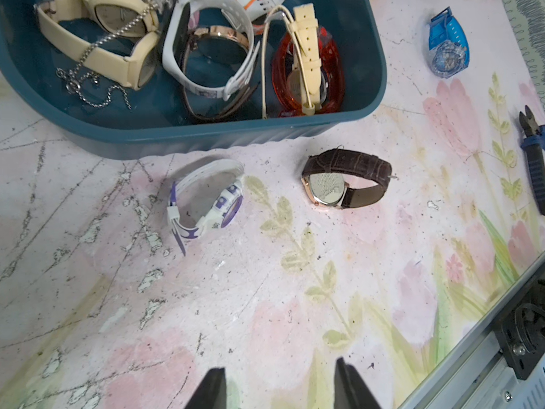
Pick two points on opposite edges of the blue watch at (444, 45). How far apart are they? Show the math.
Actual span: about 7.9 cm
Edges: (430, 19), (458, 72)
Span in pixels = sqrt((458 - 430)^2 + (72 - 19)^2) = 60 px
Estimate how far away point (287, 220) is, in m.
0.254
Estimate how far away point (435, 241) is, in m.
0.330
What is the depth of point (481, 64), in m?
0.439
